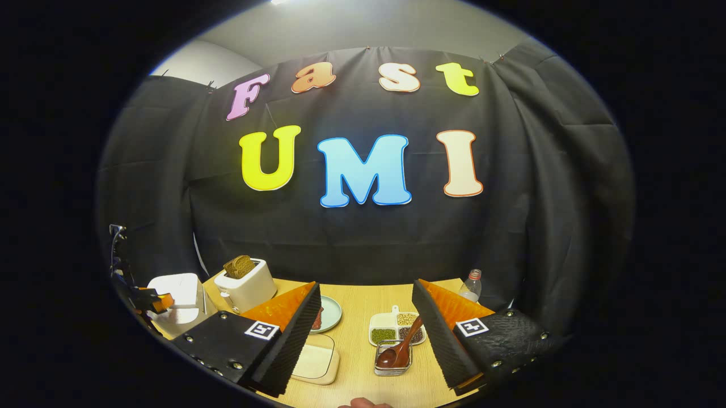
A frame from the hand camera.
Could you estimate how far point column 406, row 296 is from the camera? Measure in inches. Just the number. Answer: 22.3
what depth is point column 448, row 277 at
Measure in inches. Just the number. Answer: 25.8
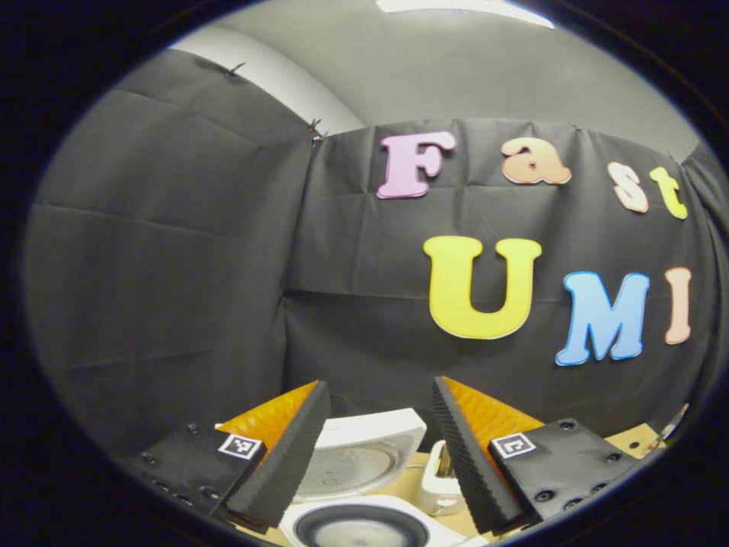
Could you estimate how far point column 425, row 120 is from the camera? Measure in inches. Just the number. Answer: 33.1
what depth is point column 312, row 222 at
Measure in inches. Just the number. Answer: 36.2
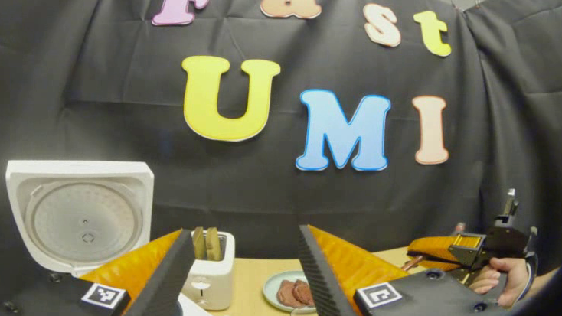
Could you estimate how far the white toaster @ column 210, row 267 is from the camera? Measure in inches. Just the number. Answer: 19.4
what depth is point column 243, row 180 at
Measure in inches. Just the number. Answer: 33.6
